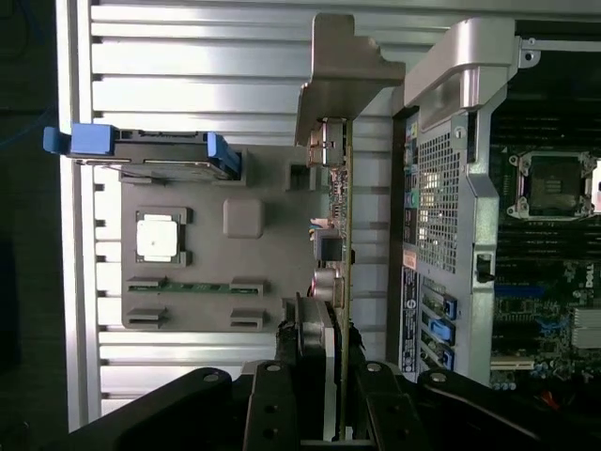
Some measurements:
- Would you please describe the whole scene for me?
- A black gripper reaches in from the bottom, holding a circuit board with a metal bracket at its far end. Below it is a grey tray with shaped slots holding several computer parts, resting on a ridged metal surface. To the right is an open computer case with its motherboard exposed.
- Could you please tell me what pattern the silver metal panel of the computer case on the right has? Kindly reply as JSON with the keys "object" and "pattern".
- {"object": "silver metal panel of the computer case", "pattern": "a grid of small perforated holes"}
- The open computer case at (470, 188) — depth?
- Its depth is about 258 millimeters.
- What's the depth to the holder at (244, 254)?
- Depth: 412 millimeters.
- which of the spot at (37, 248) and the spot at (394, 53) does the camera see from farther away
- Probably the spot at (37, 248).
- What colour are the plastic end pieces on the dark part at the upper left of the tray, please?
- Blue.
